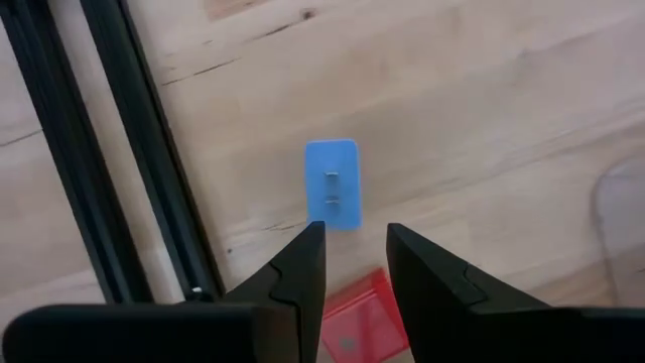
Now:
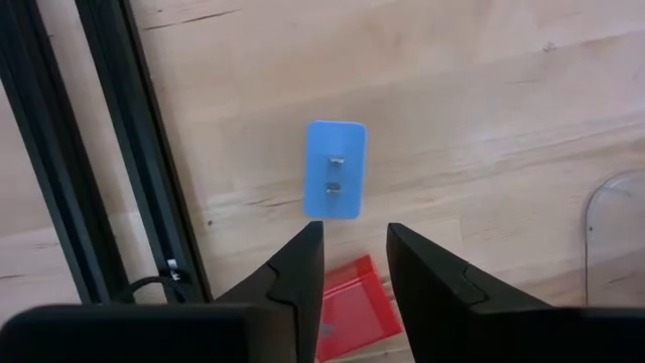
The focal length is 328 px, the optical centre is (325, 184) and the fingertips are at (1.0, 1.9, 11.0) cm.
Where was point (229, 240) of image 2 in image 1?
[248, 265]
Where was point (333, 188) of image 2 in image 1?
[331, 199]
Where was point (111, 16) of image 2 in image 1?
[133, 78]
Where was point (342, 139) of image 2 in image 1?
[335, 155]
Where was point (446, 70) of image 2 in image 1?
[433, 85]
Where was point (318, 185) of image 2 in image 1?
[319, 199]
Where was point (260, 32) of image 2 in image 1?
[260, 75]
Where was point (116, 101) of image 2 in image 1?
[141, 149]
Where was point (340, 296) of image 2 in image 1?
[357, 309]
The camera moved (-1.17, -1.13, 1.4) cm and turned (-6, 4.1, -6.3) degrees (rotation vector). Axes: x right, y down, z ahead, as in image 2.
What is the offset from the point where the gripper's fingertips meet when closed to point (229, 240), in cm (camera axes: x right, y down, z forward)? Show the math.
In image 1: (248, 265)
Lens distortion: small
Without the rotation = (248, 265) rotated by (6, -4.1, 6.3) degrees = (218, 221)
Disparity in y = 221 - 240 = -19 px
Pixels from centre = 221 - 184 = 37 px
Depth = (focal length * move down - pixels from centre * move ahead) / disparity = (328 * (-1.13) - 37 * 1.4) / (-19) = (-370.64 - 51.8) / (-19) = -422.44 / (-19) = 22.2 cm
Right of the camera = (x - centre x) * depth / focal length = (229 - 325) * 22.2 / 328 = -6.5 cm
Down from the camera = (y - centre y) * depth / focal length = (240 - 184) * 22.2 / 328 = 3.8 cm
From the fingertips = (right, down, depth) - fingertips = (-6.5, 3.8, 22.2) - (1.0, 1.9, 11.0) = (-7.5, 1.9, 11.2) cm
Between the fingers? no
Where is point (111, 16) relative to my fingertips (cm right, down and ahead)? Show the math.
In image 1: (133, 78)
Lens distortion: small
Without the rotation = (133, 78) rotated by (6, -4.1, 6.3) degrees = (106, 8)
Disparity in y = 8 - 16 = -8 px, too small to triangulate
Depth: about 18.5 cm
Right of the camera: about -12.2 cm
Down from the camera: about -9.6 cm
From the fingertips = (right, down, depth) - fingertips = (-12.2, -9.6, 18.5) - (1.0, 1.9, 11.0) = (-13.2, -11.5, 7.5) cm
Between the fingers? no
